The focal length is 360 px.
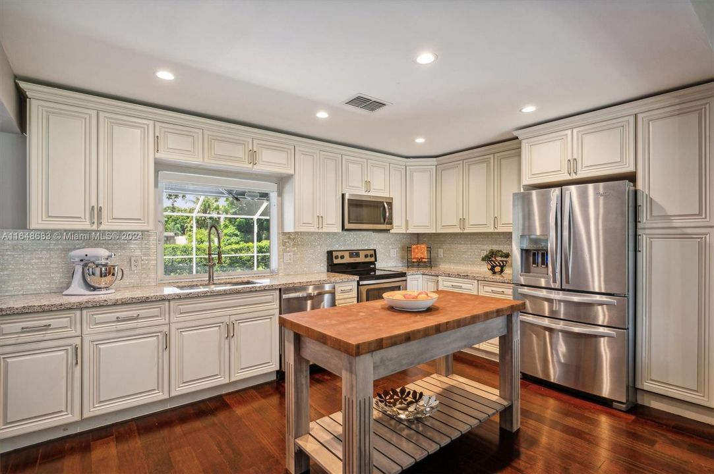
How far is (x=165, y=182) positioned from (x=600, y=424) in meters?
4.10

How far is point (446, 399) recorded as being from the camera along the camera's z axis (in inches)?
96.7

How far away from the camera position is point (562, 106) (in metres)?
3.07

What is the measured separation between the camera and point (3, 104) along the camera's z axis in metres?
2.17

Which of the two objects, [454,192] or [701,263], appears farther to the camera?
[454,192]

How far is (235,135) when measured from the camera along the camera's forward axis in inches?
136

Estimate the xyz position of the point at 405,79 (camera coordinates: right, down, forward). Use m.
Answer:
(0.34, -1.11, 2.55)

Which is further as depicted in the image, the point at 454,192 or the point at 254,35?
the point at 454,192

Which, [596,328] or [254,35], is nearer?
[254,35]

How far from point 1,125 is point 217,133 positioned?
1.45 metres

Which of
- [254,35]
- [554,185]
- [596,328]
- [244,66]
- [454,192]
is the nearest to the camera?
[254,35]

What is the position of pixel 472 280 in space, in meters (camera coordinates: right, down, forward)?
(1.28, 0.49, 4.02)

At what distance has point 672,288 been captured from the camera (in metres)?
2.73

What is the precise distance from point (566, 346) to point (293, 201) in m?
2.91

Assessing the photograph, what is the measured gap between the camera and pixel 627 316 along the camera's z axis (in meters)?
2.81

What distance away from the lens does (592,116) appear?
10.3 feet

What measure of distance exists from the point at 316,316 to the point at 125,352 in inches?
62.0

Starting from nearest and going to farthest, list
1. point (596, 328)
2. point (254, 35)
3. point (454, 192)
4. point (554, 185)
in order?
point (254, 35)
point (596, 328)
point (554, 185)
point (454, 192)

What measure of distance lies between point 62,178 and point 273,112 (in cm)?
167

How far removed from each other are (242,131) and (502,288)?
304 centimetres

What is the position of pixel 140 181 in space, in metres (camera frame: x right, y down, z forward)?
(-1.76, -0.45, 2.94)

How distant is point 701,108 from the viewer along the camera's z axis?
2.62 m

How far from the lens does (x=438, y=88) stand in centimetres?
271
